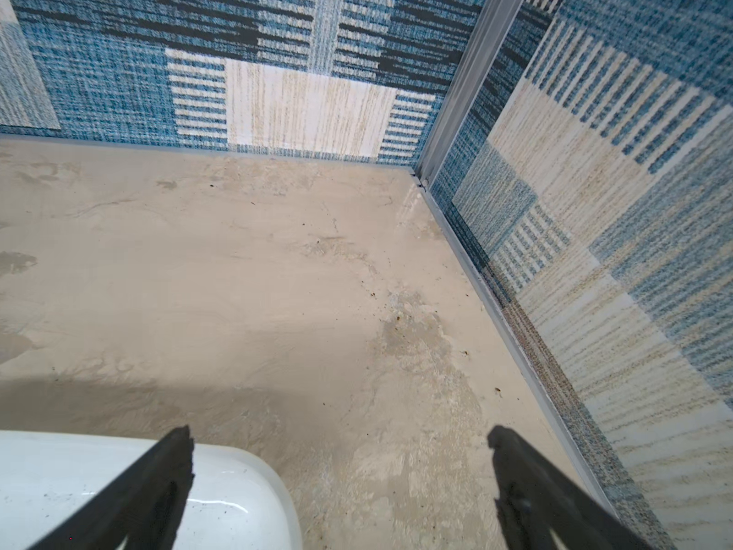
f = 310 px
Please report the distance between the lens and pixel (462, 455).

28.4 cm

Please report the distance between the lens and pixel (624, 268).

32.0 cm

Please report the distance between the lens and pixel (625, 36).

31.6 cm

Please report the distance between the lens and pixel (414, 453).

27.1 cm

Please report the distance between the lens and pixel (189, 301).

28.9 cm

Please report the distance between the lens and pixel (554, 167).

38.6 cm

